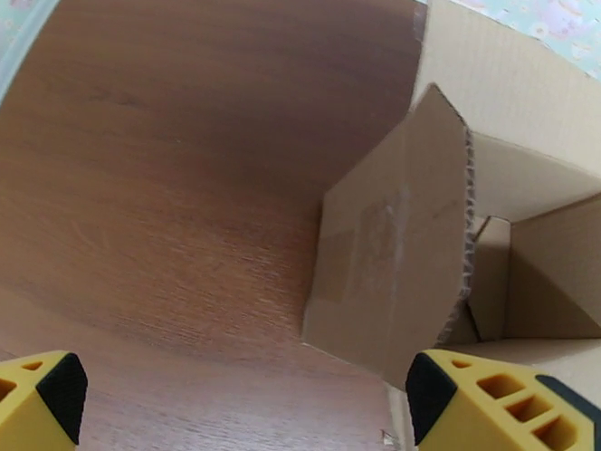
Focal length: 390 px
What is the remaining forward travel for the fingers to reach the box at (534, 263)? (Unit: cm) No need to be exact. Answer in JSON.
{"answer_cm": 16}
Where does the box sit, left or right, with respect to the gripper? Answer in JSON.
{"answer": "right"}
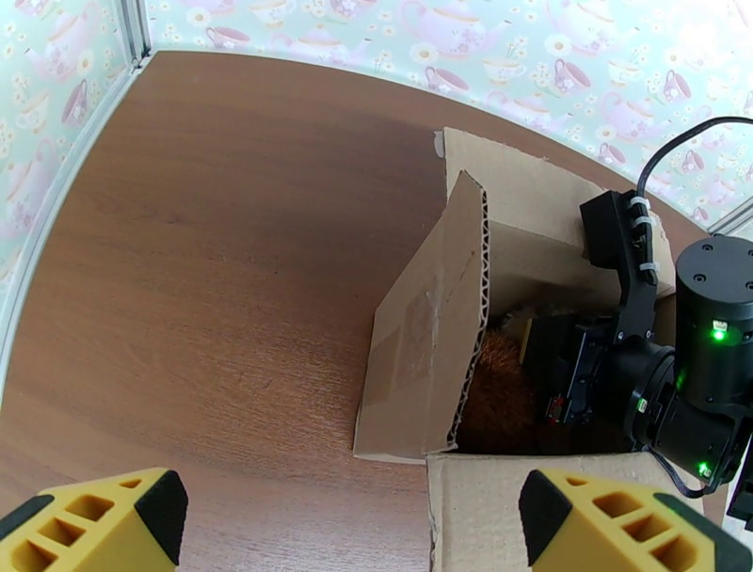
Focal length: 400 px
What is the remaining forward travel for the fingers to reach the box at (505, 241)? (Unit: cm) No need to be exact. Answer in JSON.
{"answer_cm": 16}
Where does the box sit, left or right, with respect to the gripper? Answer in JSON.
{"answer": "right"}
